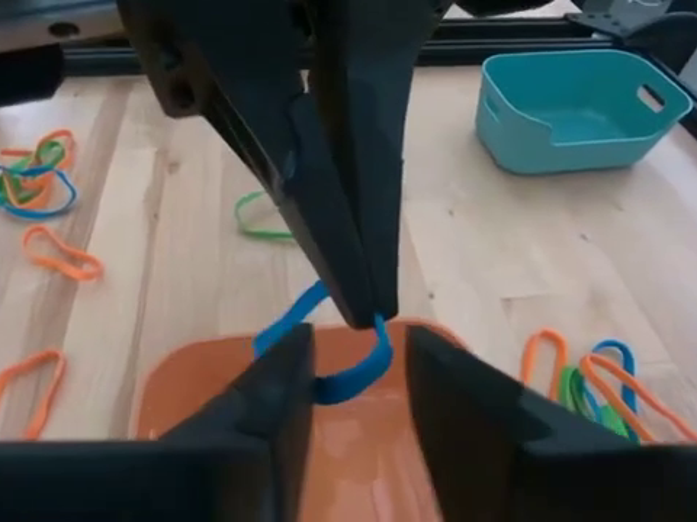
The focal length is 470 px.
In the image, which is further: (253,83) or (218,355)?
(218,355)

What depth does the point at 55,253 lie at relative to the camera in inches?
12.49

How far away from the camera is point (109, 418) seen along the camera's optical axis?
0.815ft

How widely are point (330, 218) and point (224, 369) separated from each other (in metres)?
0.152

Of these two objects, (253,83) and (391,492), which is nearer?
(253,83)

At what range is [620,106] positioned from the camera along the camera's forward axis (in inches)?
17.69

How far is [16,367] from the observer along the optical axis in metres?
0.259

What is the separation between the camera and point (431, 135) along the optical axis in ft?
1.447

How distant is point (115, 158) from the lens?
0.387 m

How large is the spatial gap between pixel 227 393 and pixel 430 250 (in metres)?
0.290

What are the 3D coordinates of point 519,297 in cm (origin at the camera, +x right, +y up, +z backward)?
(11.4, -2.5, -32.6)

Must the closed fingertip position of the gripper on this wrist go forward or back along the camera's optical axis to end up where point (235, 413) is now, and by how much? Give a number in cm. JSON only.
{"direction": "back", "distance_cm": 4.6}

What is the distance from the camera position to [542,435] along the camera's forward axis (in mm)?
62

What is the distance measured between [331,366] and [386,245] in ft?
0.497

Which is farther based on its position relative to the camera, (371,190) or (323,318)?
(323,318)

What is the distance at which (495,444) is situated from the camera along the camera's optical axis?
0.065 meters

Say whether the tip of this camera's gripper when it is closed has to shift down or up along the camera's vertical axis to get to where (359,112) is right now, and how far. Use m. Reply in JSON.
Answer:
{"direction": "up", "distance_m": 0.050}

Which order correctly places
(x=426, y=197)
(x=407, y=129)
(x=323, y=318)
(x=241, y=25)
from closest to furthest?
(x=241, y=25) → (x=323, y=318) → (x=426, y=197) → (x=407, y=129)

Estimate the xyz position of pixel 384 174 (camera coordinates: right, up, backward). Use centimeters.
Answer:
(0.7, 1.9, -10.3)

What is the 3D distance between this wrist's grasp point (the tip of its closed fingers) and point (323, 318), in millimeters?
194

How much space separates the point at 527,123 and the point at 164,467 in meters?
0.384

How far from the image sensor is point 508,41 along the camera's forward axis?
21.46 inches

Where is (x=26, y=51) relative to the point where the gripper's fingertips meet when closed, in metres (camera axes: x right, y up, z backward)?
(-0.084, 0.072, -0.003)

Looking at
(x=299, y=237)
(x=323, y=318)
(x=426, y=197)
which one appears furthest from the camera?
(x=426, y=197)

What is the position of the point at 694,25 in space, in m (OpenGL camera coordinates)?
(0.378, 0.259, -0.540)

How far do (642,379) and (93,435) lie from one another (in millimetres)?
318
